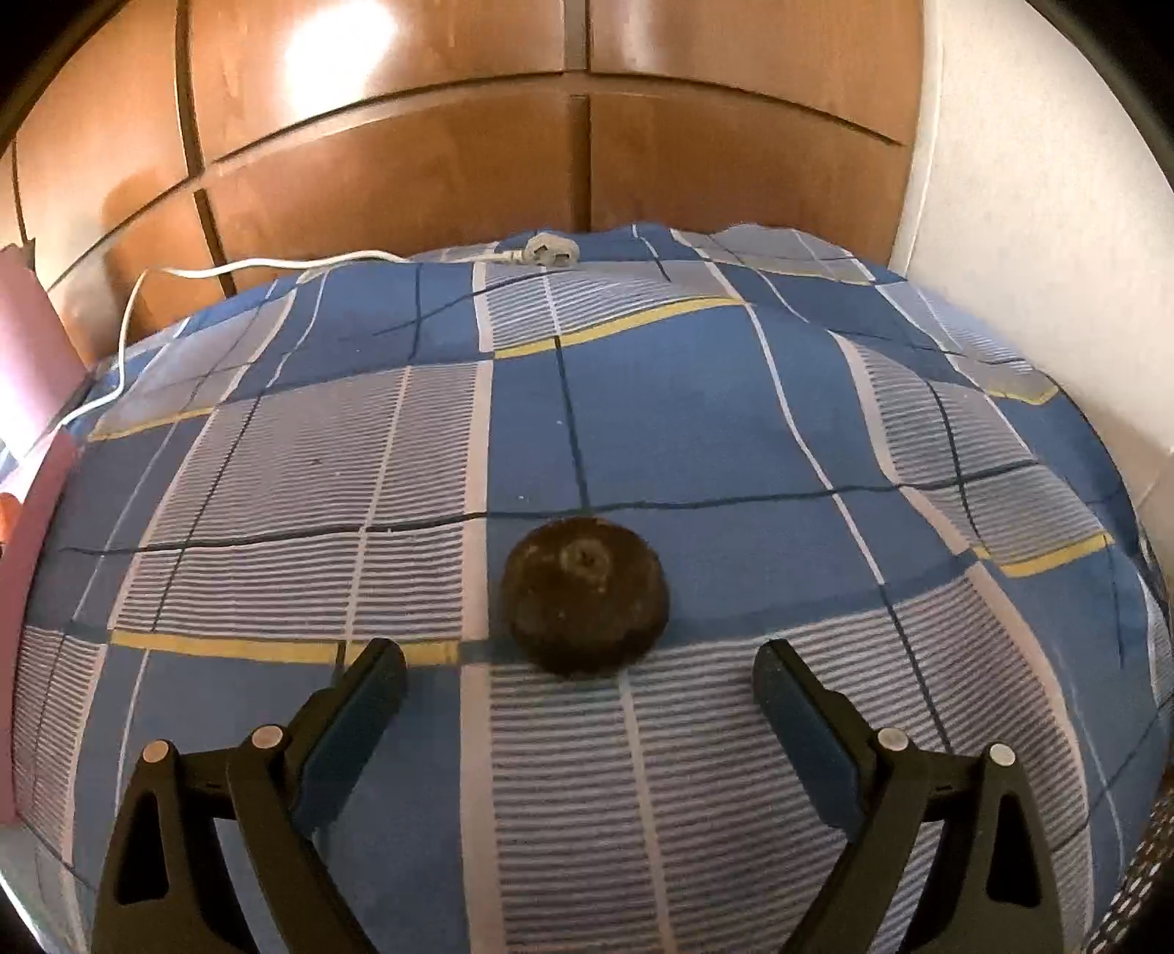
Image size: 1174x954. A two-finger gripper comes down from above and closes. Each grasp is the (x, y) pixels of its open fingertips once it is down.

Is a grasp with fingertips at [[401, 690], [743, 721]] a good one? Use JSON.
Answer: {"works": false, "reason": "misses"}

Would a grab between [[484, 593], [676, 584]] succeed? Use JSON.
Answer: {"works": true}

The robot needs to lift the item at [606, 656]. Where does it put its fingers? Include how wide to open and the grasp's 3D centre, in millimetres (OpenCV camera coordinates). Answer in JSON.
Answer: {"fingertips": [[467, 606], [695, 603]], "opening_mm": 61, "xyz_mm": [1, 25, 117]}

